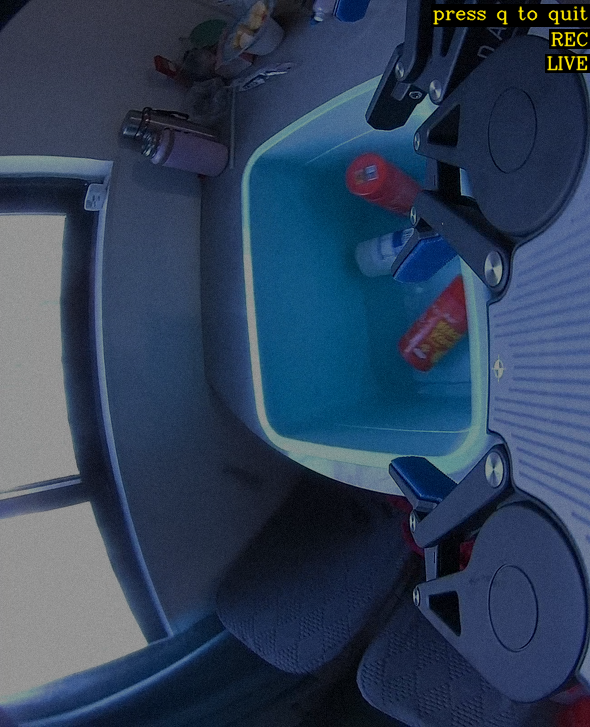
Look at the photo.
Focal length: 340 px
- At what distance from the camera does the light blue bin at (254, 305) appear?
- 34.0 cm
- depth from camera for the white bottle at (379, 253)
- 39.2 cm
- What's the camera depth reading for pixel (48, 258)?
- 61.0 cm
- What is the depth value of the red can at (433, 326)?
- 34.5 cm
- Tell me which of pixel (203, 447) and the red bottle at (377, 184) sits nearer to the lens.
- the red bottle at (377, 184)
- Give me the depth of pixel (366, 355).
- 45.4 cm
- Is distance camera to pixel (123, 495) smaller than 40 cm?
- no
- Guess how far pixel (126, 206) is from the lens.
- 60.1 cm
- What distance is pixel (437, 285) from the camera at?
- 38.7 cm
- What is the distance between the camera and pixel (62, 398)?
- 65.0 cm
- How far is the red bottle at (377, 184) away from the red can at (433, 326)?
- 16.1 cm
